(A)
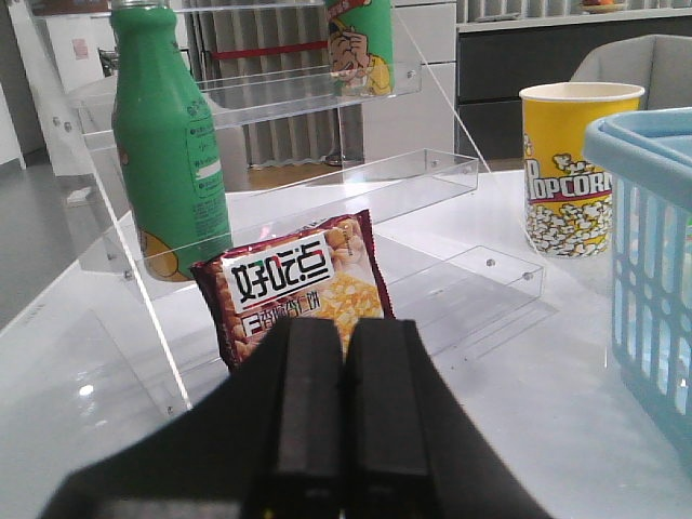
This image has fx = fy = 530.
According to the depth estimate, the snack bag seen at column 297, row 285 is 14.6 inches from the camera.
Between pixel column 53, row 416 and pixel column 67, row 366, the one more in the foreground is pixel column 53, row 416.
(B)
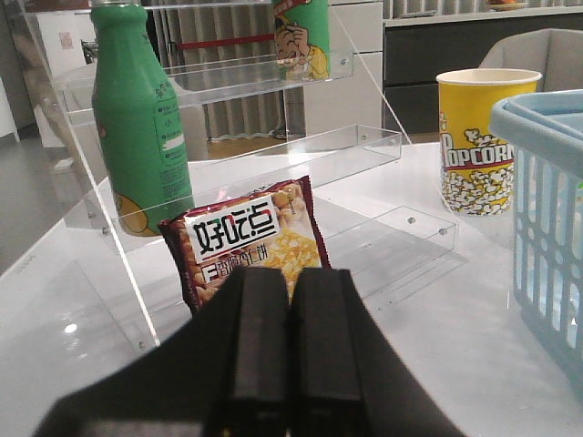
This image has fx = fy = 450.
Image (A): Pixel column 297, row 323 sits 4.4 inches from the camera.
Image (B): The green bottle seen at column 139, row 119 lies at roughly 13.5 inches from the camera.
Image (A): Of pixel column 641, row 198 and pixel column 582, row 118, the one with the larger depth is pixel column 582, row 118.
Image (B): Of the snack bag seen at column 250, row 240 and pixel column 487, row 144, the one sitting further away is pixel column 487, row 144.
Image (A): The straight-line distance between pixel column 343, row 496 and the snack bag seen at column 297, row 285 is 11.8 inches.
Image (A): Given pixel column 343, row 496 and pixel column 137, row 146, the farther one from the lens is pixel column 137, row 146.
